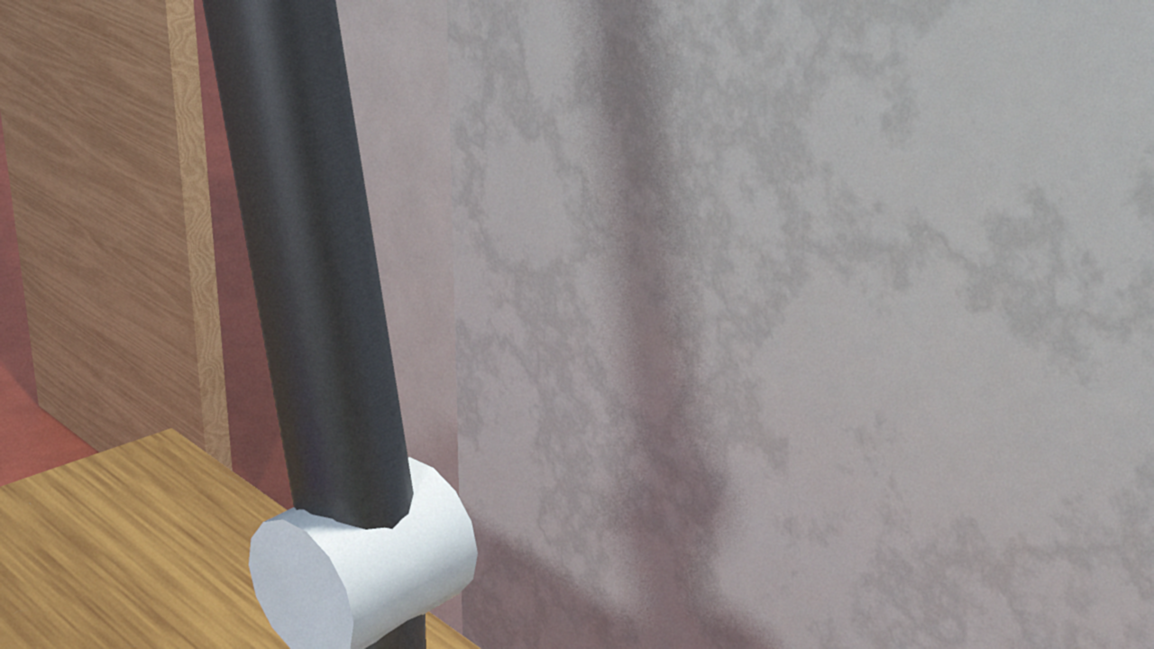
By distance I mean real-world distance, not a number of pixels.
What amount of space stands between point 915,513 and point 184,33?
4.579 feet

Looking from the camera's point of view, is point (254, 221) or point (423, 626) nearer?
point (254, 221)

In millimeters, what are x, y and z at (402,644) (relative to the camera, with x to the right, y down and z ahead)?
(-60, 111, 648)

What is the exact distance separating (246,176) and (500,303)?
614 mm

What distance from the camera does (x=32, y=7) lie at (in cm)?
238.7

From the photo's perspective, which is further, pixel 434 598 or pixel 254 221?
pixel 434 598

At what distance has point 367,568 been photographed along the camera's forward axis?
0.619 meters

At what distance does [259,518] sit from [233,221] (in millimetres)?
2468

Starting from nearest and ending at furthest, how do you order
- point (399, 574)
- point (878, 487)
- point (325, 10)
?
1. point (325, 10)
2. point (399, 574)
3. point (878, 487)

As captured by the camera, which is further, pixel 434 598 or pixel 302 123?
pixel 434 598

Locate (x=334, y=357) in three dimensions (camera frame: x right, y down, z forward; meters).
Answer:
(-0.079, 0.011, 0.606)

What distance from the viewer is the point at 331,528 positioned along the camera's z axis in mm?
621

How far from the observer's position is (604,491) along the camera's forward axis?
1172mm

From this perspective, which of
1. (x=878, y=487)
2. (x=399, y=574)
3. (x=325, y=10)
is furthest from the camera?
(x=878, y=487)

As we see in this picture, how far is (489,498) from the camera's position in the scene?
4.189 ft

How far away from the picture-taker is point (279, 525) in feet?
2.056

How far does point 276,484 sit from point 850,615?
162.0 centimetres

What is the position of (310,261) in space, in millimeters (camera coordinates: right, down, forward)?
(-85, -20, 596)

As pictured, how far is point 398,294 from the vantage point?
1.938m

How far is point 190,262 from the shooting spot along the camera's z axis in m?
2.246

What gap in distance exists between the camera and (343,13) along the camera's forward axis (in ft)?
6.146

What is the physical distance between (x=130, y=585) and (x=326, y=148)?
0.439 meters

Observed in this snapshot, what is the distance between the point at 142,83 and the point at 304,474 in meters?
1.674
